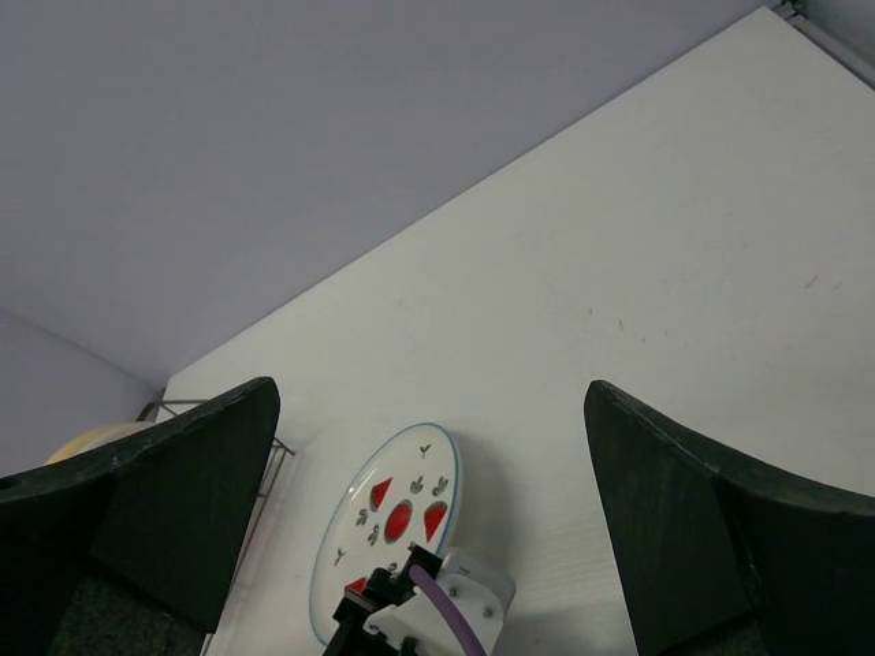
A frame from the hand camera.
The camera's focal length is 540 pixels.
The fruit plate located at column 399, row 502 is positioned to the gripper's left.
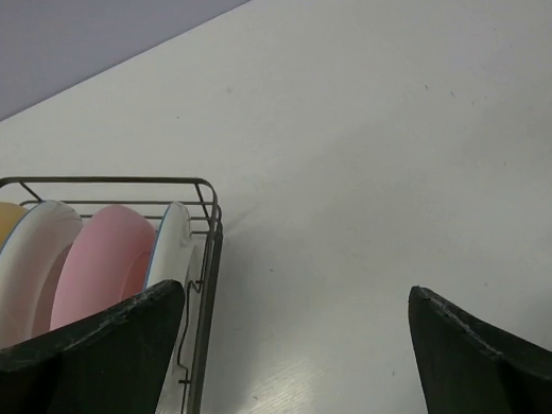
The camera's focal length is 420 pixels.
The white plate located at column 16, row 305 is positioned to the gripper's left.
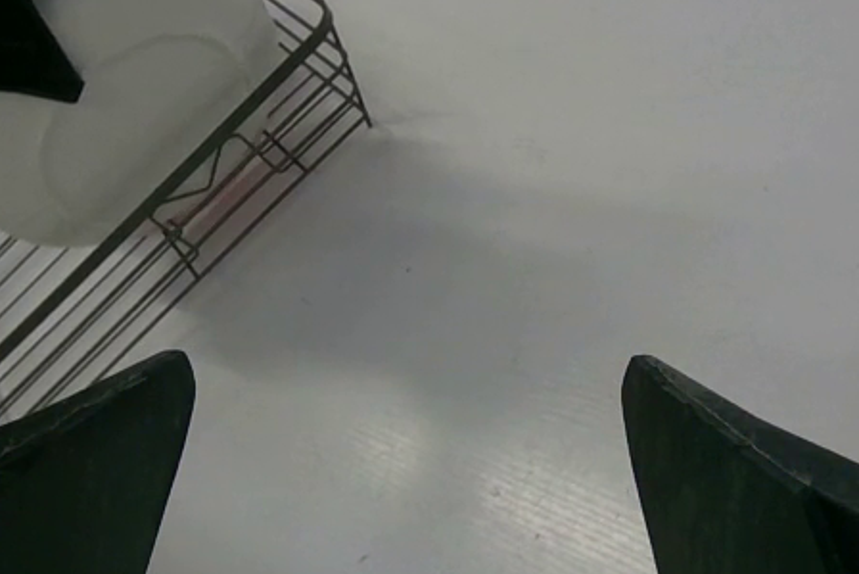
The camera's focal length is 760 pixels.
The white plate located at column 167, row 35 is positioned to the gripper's left.
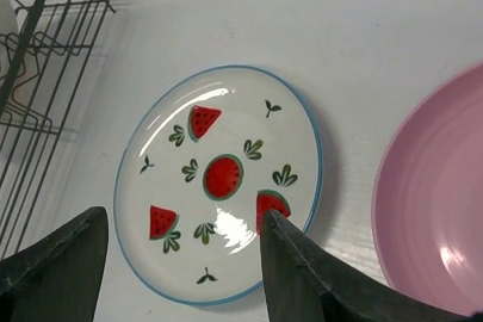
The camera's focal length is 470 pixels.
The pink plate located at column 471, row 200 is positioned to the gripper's right.
